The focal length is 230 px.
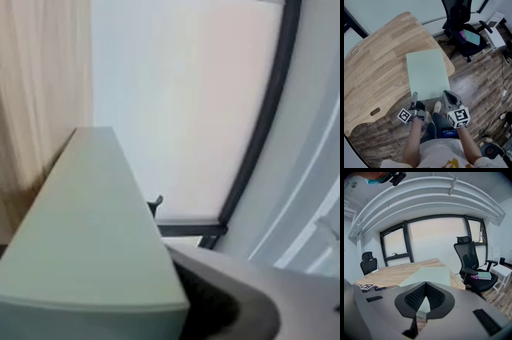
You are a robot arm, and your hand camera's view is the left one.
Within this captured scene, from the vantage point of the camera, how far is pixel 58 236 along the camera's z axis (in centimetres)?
9.6

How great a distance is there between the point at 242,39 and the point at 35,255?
4.175 ft

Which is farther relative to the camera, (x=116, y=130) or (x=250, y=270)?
(x=116, y=130)

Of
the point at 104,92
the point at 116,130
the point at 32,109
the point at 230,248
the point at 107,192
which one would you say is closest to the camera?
the point at 32,109

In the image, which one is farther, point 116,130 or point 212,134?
point 212,134

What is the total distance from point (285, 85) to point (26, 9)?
1.389m

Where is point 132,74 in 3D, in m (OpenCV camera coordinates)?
(-0.157, -0.450, 1.037)

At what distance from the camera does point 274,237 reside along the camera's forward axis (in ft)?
5.402

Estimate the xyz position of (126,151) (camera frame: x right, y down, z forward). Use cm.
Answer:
(-23.8, -10.5, 129.3)

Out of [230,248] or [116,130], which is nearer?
[116,130]

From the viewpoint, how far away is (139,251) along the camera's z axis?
10.4 centimetres

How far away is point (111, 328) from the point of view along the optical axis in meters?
0.075

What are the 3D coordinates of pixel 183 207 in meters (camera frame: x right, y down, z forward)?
(0.094, 0.260, 1.700)

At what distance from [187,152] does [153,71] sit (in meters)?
0.526

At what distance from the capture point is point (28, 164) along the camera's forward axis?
10.9cm

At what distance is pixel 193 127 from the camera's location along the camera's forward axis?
1.312m

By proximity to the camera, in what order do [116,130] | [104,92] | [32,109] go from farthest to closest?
[116,130], [104,92], [32,109]

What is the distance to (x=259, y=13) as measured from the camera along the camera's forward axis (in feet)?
3.373

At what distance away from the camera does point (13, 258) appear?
0.078 m

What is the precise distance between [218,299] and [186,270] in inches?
0.70

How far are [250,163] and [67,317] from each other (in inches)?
60.75

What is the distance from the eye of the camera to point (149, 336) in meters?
0.081

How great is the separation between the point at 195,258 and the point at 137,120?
3.740 feet
